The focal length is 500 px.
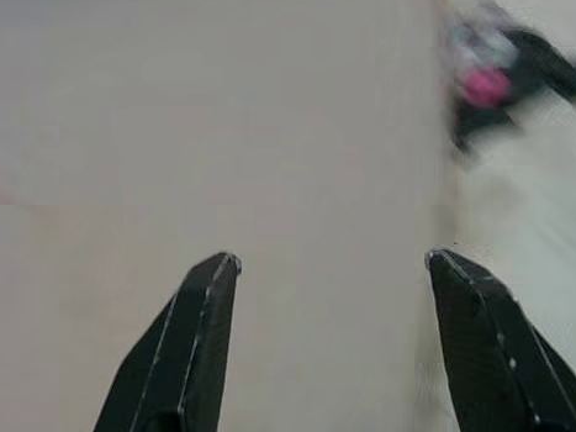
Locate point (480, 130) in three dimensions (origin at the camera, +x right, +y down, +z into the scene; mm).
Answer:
(159, -71, 411)

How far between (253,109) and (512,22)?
27.8 cm

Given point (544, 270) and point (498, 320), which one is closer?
point (498, 320)

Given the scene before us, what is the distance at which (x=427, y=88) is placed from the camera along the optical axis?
52.0 centimetres

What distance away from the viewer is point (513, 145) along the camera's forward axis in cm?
37.1

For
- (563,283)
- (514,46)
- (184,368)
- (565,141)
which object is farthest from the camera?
(514,46)

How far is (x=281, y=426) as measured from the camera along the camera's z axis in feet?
0.957

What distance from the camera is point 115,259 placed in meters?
0.394

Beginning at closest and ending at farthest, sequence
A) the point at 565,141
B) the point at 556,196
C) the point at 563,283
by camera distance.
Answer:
1. the point at 563,283
2. the point at 556,196
3. the point at 565,141

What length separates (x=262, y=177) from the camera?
1.466 feet

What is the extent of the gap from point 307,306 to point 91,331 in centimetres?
14.6

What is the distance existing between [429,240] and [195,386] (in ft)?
1.070

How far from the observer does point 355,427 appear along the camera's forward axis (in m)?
0.288

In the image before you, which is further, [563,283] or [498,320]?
[563,283]

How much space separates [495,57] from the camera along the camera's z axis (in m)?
0.455

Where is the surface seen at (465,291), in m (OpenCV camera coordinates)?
(0.032, 0.014, 0.092)

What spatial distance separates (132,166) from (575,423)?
0.454 meters

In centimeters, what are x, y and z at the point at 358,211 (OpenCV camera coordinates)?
(5.7, -0.4, 40.6)

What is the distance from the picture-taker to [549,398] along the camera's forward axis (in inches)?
2.74

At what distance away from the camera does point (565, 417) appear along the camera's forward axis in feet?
0.220

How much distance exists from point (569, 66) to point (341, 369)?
336 mm

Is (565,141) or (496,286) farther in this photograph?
(565,141)

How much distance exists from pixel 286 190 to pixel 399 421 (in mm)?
207
